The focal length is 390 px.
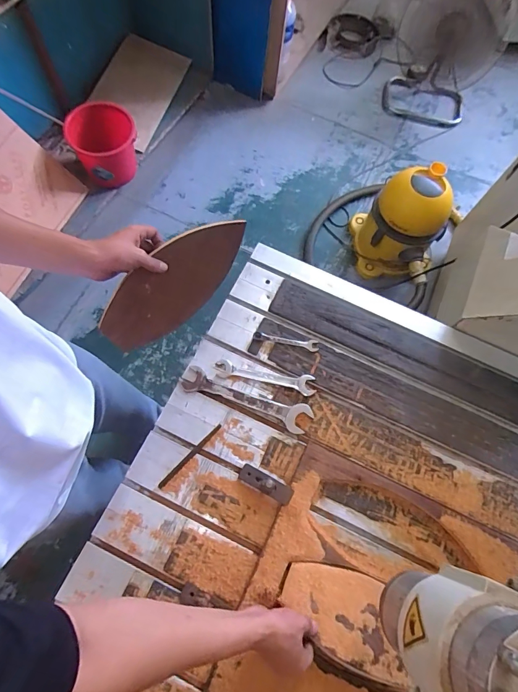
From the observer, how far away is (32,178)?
4.989 ft

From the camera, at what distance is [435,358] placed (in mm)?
791

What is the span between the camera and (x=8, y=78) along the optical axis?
4.861ft

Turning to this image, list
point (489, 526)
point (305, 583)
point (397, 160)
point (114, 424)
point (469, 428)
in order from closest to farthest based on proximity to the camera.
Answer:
point (305, 583), point (489, 526), point (469, 428), point (114, 424), point (397, 160)

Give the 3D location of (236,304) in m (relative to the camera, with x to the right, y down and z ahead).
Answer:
(-0.047, -0.087, 0.808)

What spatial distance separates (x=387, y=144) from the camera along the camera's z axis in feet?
6.749

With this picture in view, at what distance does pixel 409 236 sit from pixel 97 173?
129.9cm

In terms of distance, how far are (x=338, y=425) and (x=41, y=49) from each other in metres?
1.905

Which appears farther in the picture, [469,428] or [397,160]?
[397,160]

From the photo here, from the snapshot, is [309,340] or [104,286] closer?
[309,340]

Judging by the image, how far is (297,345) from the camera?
2.561 ft

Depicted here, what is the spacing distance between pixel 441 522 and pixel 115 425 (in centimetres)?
82.6

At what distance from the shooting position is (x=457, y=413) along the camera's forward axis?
0.755 meters

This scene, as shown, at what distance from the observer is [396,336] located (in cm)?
79.7

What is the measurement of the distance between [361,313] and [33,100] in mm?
1697

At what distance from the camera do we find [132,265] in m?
0.568

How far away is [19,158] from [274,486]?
1.580 m

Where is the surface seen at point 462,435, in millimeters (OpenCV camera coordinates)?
(391, 171, 741)

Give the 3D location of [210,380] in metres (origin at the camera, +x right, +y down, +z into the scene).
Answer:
(-0.093, 0.066, 0.740)

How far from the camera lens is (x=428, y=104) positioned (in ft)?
6.985

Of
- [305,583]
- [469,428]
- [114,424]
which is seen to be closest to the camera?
[305,583]

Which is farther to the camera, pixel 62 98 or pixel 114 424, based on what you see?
pixel 62 98

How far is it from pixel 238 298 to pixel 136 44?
6.232 ft
